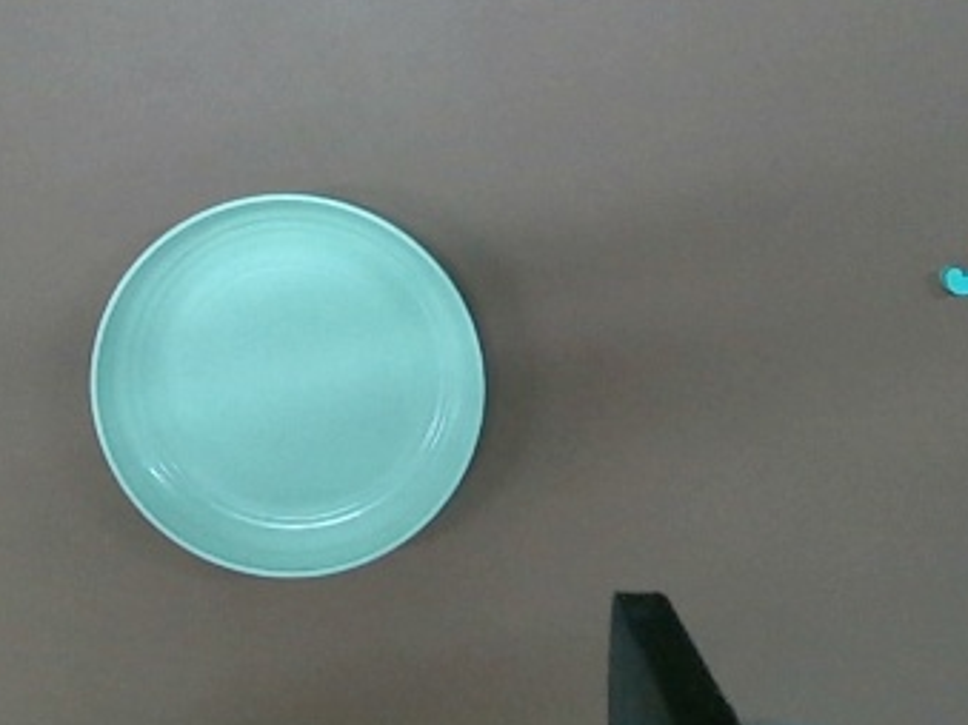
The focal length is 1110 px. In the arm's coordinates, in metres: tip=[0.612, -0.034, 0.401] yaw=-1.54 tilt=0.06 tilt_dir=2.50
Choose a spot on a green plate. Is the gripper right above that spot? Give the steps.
Green plate: at (286, 352)
Spot straight below the gripper: (367, 219)
Error right in the image ≈ -0.044 m
Error up in the image ≈ -0.072 m
Image right, in the arm's axes = (cos(yaw), sin(yaw)) = (cos(-1.54), sin(-1.54)) = (0.031, -1.000)
Image up, in the arm's axes = (-sin(yaw), cos(yaw)) = (1.000, 0.031)
Move = error right × image right + error up × image up = -0.044 × (0.031, -1.000) + (-0.072) × (1.000, 0.031) = (-0.073, 0.042) m
Target = tip + move = (0.612, -0.034) + (-0.073, 0.042) = (0.539, 0.008) m
Distance to move = √((-0.073)² + 0.042²) = 0.084 m
Lined up (within 0.02 m)? 0.084 ≥ 0.02, so no
